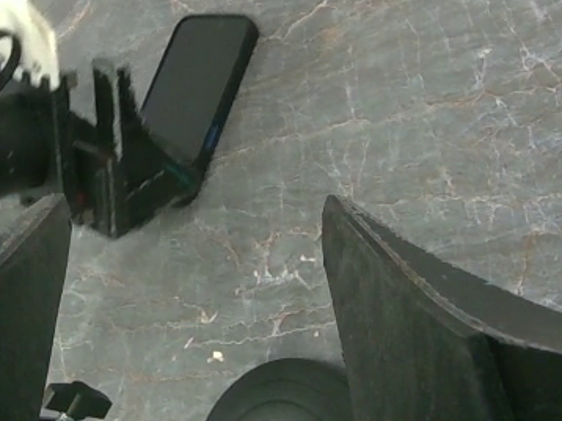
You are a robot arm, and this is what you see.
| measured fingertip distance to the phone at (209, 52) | 32 centimeters. |
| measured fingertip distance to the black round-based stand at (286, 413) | 19 centimeters. |
